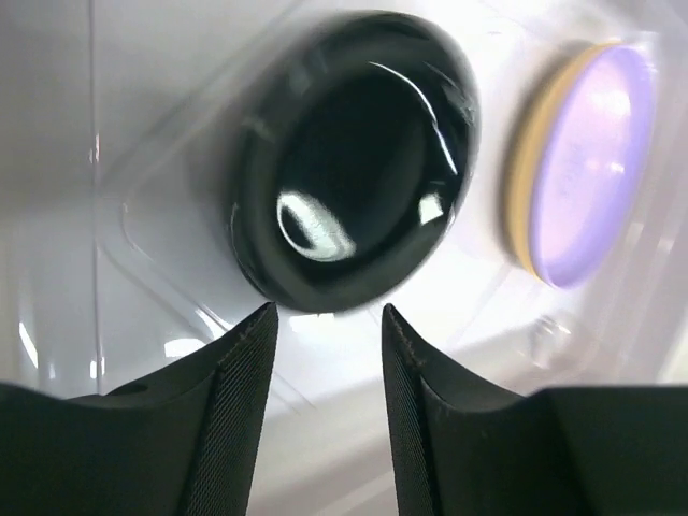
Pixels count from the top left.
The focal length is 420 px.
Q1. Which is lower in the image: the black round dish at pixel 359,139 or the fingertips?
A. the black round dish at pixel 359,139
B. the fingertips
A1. B. the fingertips

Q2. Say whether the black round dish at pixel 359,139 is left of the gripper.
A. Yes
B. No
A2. B. No

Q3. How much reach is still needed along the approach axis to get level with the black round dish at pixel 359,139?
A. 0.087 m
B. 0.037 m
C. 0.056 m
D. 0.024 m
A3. A. 0.087 m

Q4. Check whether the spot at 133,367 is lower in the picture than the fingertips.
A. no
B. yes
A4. B. yes

